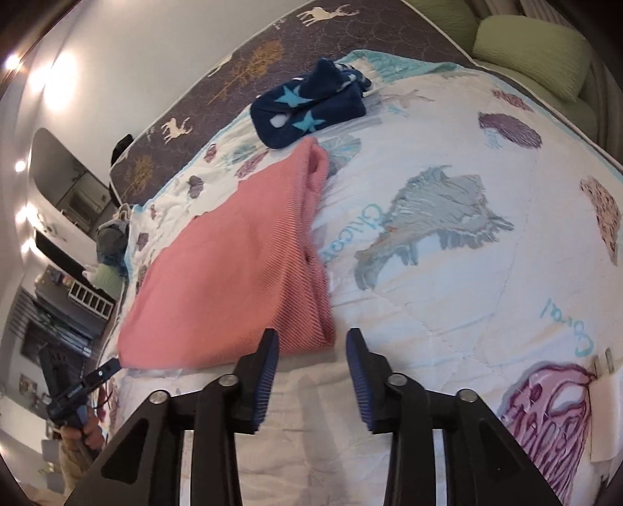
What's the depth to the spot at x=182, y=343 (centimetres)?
20.7
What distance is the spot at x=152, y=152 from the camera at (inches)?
40.6
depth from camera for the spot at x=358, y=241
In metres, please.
0.171
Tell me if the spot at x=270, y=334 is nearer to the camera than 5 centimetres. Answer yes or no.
no
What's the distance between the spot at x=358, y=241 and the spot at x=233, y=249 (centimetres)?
13.2
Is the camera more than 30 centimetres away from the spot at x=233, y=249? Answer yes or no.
no
